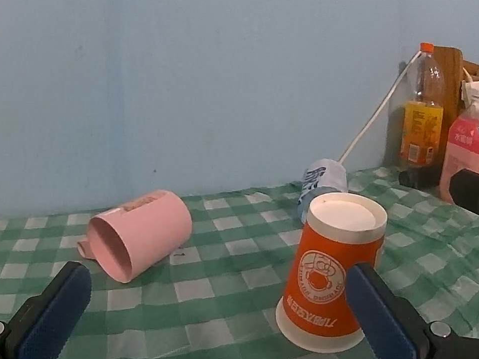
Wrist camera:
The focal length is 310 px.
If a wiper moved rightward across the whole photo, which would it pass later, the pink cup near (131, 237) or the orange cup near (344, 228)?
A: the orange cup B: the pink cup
A
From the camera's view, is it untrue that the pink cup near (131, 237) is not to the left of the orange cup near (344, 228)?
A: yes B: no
A
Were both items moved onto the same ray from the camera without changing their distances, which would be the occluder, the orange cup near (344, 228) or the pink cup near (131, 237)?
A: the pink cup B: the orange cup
B
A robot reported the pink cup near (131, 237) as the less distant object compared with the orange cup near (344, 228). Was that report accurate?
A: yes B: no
B
